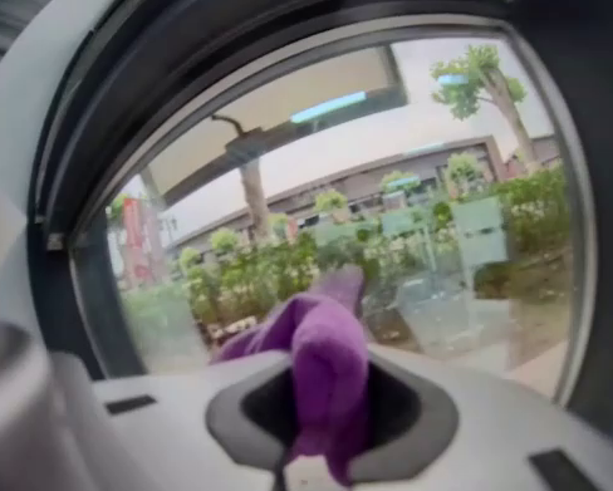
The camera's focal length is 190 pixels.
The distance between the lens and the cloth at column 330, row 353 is 6.9 centimeters.
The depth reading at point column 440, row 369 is 5.5 centimeters.
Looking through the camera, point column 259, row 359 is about 7.9 centimeters away.
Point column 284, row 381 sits 7.3 centimeters from the camera.
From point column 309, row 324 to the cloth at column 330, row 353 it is 1.7 centimeters.
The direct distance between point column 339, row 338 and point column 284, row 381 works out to 3.2 centimeters.
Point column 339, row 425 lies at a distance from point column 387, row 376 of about 3.4 centimeters.
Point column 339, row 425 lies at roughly 6.6 centimeters from the camera.
